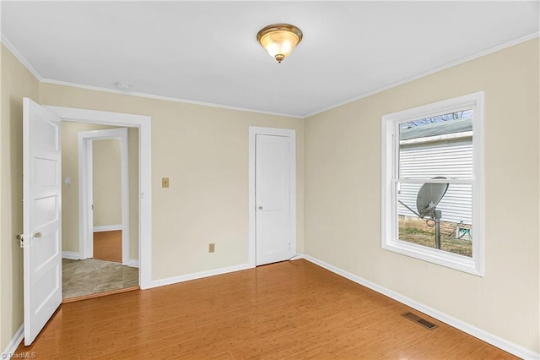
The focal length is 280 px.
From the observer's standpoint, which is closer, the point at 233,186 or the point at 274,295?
the point at 274,295

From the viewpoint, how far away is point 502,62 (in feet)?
7.41

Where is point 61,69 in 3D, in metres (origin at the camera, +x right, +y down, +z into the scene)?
(-2.05, -1.08, 2.72)

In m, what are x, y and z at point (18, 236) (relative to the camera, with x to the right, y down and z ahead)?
(-2.14, 0.48, 2.35)

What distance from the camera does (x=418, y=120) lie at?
305 cm

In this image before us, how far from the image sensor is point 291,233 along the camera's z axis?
4.73m

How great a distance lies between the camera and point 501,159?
2.27 metres

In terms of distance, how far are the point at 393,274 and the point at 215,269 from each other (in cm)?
238

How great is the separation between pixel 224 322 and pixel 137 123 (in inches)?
100

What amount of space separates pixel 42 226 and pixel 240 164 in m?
2.45

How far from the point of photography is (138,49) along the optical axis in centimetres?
229

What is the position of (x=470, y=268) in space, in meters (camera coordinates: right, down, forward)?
(1.80, 0.79, 2.48)

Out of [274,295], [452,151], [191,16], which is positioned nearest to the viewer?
[191,16]

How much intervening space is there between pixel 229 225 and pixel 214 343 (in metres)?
1.91

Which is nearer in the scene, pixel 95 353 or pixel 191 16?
pixel 191 16

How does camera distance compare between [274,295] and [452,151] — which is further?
[274,295]

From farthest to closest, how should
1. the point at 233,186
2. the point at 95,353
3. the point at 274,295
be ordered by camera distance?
the point at 233,186 → the point at 274,295 → the point at 95,353

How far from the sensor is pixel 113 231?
284 inches

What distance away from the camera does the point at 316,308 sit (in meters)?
2.97

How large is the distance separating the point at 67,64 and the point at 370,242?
380 cm

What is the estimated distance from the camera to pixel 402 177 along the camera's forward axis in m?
3.26

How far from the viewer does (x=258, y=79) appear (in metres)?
3.00

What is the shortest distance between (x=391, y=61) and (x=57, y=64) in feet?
10.2
